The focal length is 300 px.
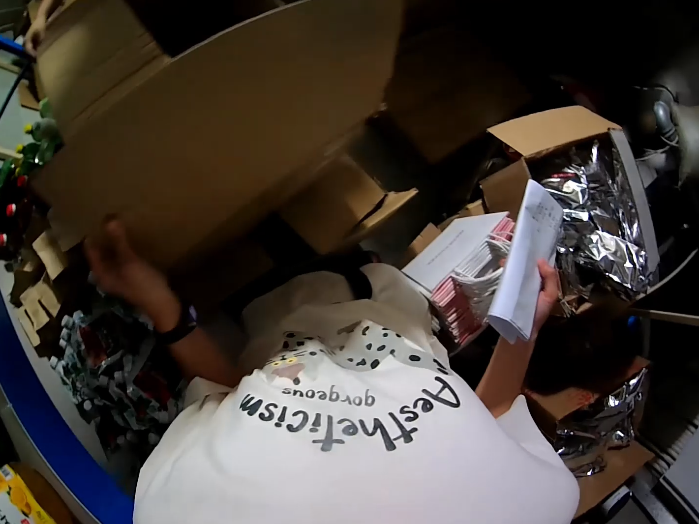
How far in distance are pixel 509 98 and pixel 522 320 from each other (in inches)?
46.71

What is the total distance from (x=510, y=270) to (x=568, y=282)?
0.292 meters

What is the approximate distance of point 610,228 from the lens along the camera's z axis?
0.477 meters

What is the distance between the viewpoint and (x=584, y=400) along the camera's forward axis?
514 mm

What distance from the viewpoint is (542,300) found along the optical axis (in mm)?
348

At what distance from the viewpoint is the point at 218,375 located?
0.321m

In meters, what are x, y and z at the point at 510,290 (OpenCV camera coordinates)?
(0.187, 0.032, 0.314)

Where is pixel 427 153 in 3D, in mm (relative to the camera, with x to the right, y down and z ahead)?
(307, -423, 1101)

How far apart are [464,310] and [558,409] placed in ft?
1.372

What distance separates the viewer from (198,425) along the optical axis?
223 mm

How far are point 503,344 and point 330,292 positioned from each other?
0.276 meters

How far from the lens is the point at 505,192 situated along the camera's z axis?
0.541 m

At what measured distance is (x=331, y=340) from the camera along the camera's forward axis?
1.205ft

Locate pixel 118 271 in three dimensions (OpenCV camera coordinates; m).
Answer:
(-0.230, 0.008, 0.236)

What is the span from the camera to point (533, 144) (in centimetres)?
47.7

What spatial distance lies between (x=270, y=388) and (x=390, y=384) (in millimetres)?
109

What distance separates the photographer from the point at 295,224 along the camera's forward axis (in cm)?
67.7
